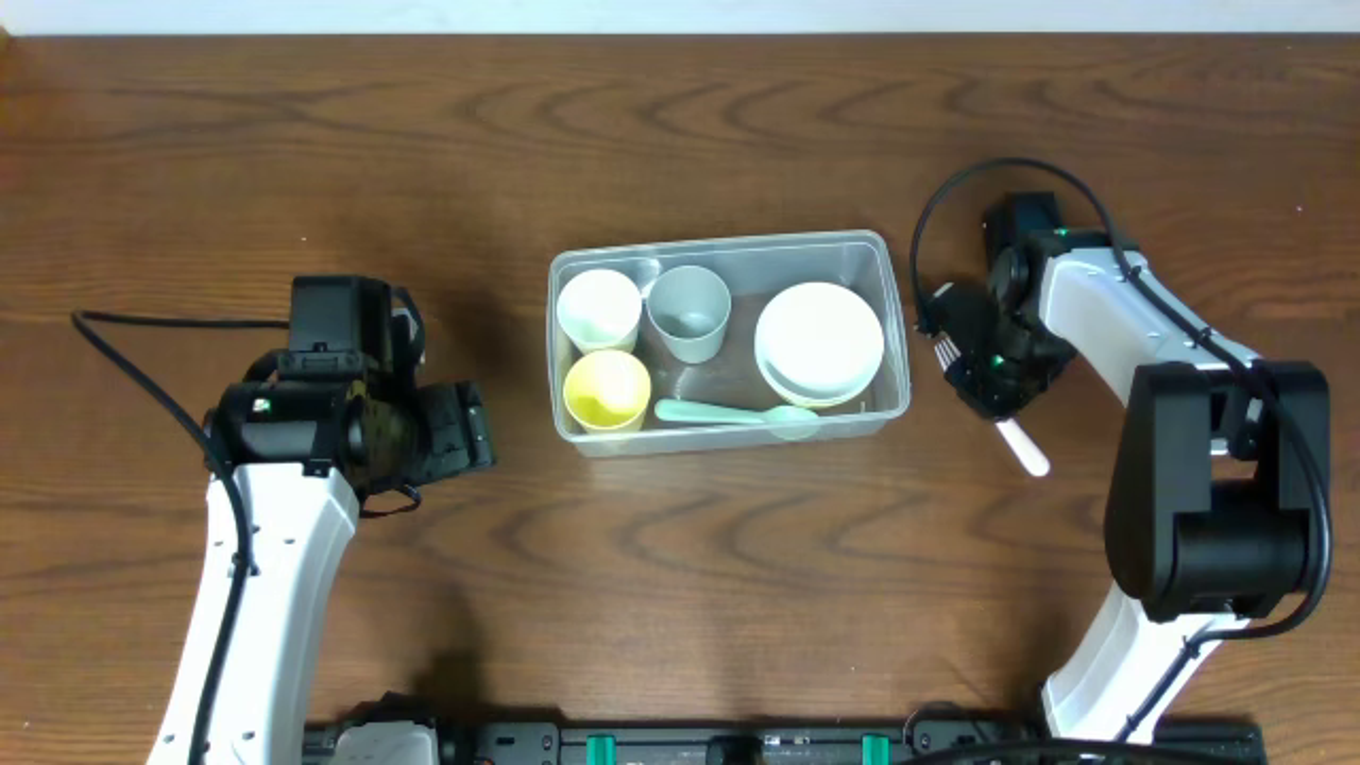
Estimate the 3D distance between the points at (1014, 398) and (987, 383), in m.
0.03
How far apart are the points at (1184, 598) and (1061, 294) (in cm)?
22.6
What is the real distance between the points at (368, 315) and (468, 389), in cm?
13.2
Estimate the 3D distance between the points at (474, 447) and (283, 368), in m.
0.17
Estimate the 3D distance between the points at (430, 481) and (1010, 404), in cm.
48.9
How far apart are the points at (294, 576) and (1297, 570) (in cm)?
50.0
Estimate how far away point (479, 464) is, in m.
0.70
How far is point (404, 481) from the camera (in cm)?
68.5
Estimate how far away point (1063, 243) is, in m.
0.69
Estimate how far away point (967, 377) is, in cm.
85.3
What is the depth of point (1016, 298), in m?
0.71
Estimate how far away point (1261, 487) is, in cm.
51.4
